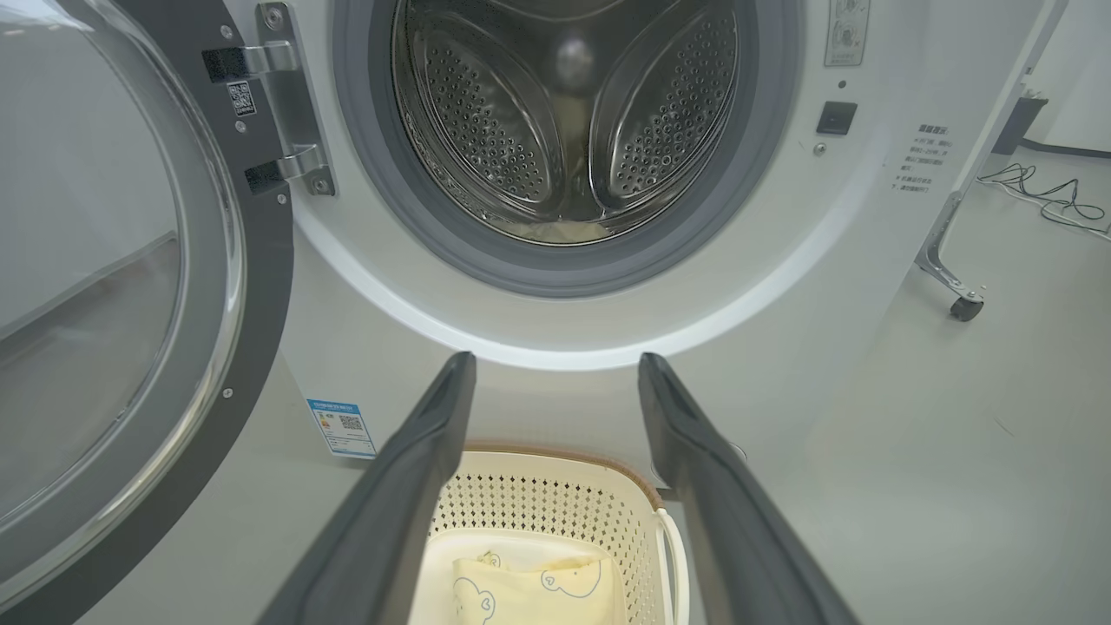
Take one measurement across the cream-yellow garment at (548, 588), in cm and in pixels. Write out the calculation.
Real span ≈ 16.3 cm
Endpoints: (453, 588), (620, 588)
Span in pixels = 620 - 453 = 167 px
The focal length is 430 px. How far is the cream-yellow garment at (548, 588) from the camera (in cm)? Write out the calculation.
Depth = focal length · real span / span in pixels = 430 · 16.3 / 167 = 42.0 cm
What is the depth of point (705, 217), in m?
0.34
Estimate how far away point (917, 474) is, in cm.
59.5
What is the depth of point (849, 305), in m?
0.36
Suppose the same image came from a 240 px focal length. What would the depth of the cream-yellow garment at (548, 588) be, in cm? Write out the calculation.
Depth = focal length · real span / span in pixels = 240 · 16.3 / 167 = 23.4 cm
